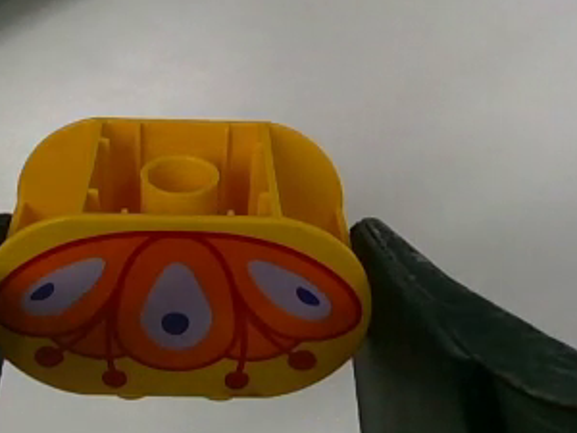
Say the depth of the surface at (451, 362).
a. 8.5cm b. 5.0cm
a.
Tell me the distance from the viewpoint to the surface at (387, 206).
a. 27.3cm b. 13.5cm
a.
Check whether the distance from the camera to the surface at (279, 383) exceeds 7cm.
a. No b. Yes
b.
Which would the camera see as farther away: the surface at (468, 133) or the surface at (324, 176)?
a. the surface at (468, 133) b. the surface at (324, 176)
a.
How far does the surface at (87, 112) lie from the point of view of this shot?
a. 27.4cm b. 5.7cm c. 2.6cm d. 12.5cm
a.
Tell me the distance between the camera and the surface at (193, 101).
a. 27.3cm b. 59.7cm
a.
Measure how far the surface at (87, 112) and the surface at (451, 362) are from each other.
a. 21.8cm b. 3.3cm c. 6.2cm d. 11.6cm
a.
Any idea how far the surface at (279, 383) is from the surface at (324, 176)?
a. 7.1cm b. 3.8cm
b.
